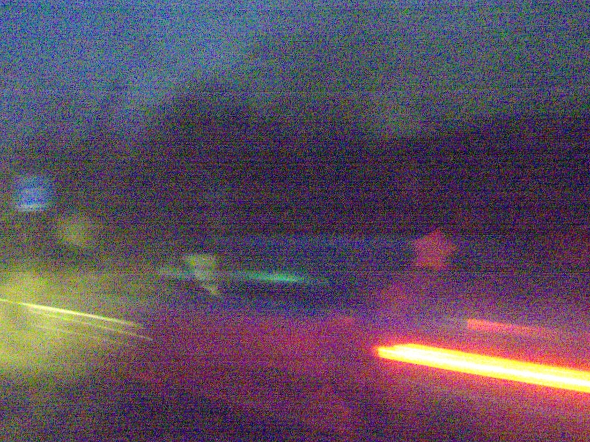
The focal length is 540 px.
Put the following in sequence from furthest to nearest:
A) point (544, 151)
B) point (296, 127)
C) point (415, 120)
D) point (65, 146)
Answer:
point (65, 146) > point (296, 127) > point (415, 120) > point (544, 151)

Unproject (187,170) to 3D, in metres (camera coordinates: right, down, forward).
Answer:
(-3.62, -1.66, 17.74)

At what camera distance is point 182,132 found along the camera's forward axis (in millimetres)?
18112

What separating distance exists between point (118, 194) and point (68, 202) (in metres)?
2.62

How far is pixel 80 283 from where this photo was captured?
1475cm

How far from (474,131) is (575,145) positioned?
96.4 inches

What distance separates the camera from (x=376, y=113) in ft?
43.6

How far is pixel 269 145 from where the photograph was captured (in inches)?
662

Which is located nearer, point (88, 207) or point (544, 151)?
point (544, 151)

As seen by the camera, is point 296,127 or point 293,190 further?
point 296,127

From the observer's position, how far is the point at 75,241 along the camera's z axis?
18.6 meters

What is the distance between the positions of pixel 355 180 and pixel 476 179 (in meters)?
2.98

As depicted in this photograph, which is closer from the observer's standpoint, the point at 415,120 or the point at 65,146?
the point at 415,120

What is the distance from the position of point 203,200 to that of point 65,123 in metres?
15.3

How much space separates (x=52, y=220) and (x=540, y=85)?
57.3ft

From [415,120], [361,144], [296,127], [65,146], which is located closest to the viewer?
[415,120]

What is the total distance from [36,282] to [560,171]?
13.7 meters

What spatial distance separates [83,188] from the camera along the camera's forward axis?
1820cm

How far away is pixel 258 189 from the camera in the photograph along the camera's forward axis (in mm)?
13750

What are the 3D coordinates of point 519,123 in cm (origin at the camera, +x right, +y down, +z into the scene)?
(498, -211, 1241)

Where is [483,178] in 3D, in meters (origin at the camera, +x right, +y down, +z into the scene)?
(3.75, -0.82, 11.08)

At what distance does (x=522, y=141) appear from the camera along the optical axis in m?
11.6

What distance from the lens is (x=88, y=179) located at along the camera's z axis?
22.7 metres
